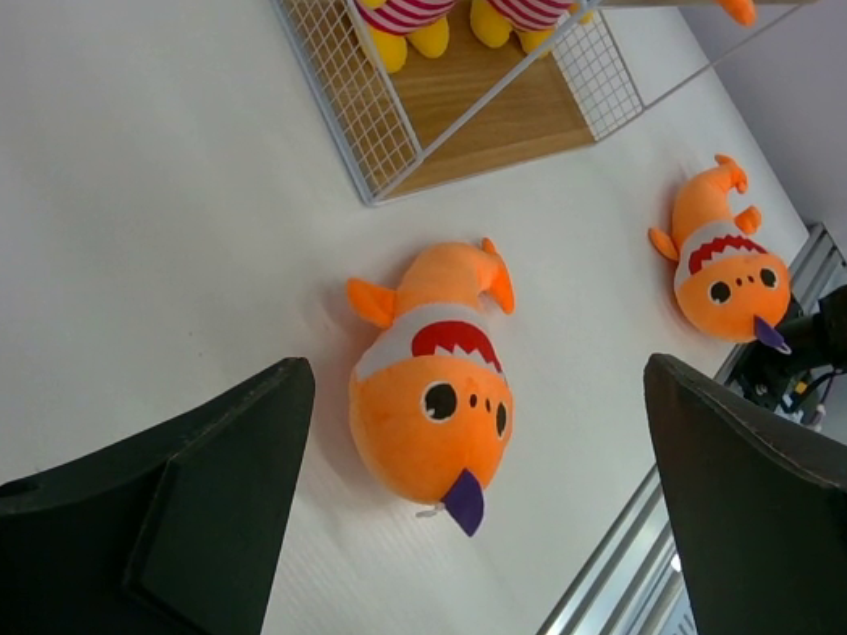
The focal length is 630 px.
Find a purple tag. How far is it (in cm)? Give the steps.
Pixel: (466, 504)
Edge pixels: (453, 485), (481, 518)
Apparent size = √((481 - 453)² + (518 - 485)²) = 43 px
Actual size ≈ 2.5 cm
Distance = focal length × actual size / apparent size = 630 × 2.5 / 43 = 36.6 cm
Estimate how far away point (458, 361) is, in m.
0.384
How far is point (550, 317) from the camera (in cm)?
56.9
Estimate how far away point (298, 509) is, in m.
0.390
